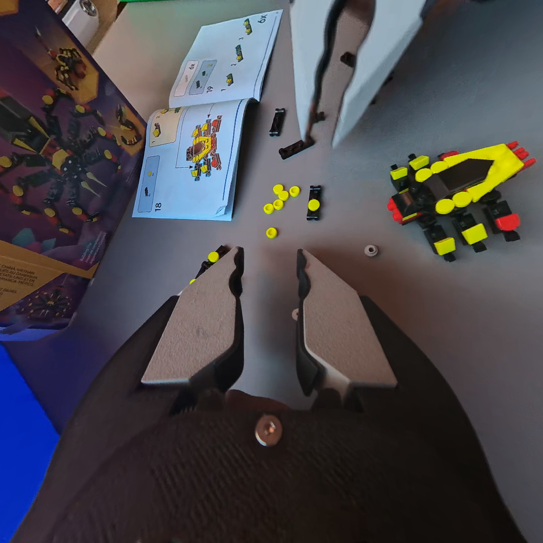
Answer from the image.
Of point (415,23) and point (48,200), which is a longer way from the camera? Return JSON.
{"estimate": "point (48,200)"}
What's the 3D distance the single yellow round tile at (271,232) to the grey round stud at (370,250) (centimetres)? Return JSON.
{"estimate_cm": 7.2}
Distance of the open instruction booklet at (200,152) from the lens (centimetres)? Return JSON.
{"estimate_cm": 19.9}
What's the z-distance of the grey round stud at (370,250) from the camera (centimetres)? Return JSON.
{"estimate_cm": 15.3}
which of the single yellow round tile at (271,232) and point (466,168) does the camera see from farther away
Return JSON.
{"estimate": "single yellow round tile at (271,232)"}
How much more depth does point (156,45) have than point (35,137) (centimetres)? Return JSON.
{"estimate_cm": 14.5}
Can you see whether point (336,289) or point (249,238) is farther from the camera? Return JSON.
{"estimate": "point (249,238)"}
